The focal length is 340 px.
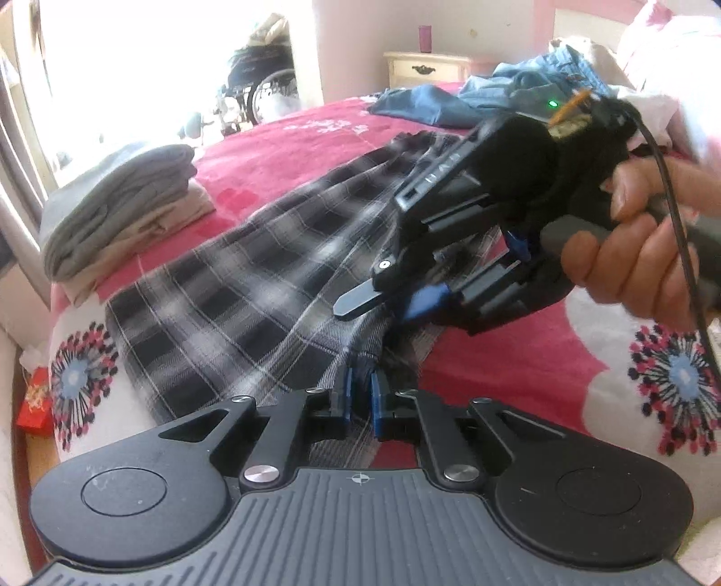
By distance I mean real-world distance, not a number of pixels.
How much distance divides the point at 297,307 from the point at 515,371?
15.9 cm

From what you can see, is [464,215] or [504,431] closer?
[504,431]

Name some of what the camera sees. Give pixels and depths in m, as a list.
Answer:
- red bedspread (289, 149): 0.521 m
- bedside cabinet (424, 68): 1.410 m
- wheelchair (266, 86): 1.808 m

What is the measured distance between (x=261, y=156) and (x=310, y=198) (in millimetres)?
252

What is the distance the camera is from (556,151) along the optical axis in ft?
0.441

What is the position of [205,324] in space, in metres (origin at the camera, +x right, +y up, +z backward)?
(-0.116, -0.017, -0.239)

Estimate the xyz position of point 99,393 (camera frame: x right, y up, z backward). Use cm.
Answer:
(-21.5, -7.6, -21.5)

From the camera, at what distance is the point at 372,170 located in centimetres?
36.5

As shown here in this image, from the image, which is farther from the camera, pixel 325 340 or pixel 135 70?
pixel 135 70

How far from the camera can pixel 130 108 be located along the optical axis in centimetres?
175.1

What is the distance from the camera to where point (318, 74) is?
5.181ft

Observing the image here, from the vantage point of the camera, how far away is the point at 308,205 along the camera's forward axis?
32.4 centimetres

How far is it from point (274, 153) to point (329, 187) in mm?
229

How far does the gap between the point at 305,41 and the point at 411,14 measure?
0.673 m

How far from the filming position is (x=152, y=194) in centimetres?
33.9

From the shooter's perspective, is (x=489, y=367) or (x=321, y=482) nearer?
(x=321, y=482)

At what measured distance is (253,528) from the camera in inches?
1.86

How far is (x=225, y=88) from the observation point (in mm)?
1770
